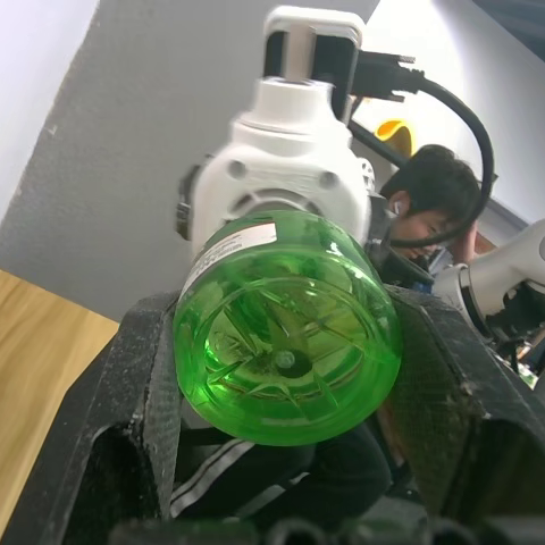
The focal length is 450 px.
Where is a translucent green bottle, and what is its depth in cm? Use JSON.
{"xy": [288, 337], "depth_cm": 8.6}
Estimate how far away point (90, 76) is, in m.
0.682
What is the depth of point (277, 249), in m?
0.082
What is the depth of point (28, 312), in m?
0.553
